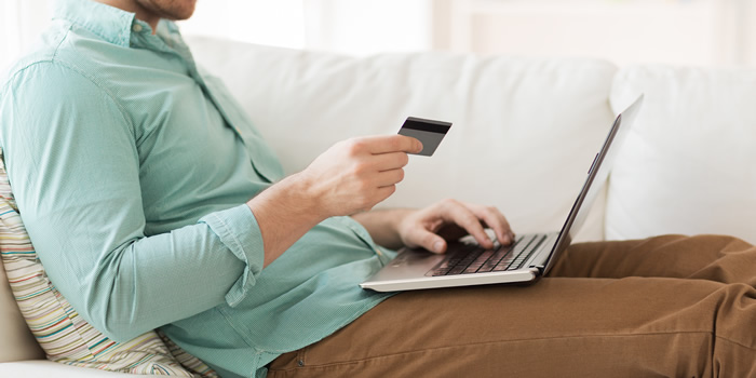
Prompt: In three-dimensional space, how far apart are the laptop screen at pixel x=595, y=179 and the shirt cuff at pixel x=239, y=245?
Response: approx 0.55 metres

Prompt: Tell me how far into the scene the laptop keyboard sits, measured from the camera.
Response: 1.69 metres from the camera.

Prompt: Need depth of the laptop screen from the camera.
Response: It's roughly 1.64 metres from the lens.

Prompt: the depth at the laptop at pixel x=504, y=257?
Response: Estimated at 1.67 metres.

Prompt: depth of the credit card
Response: Maybe 1.47 metres.

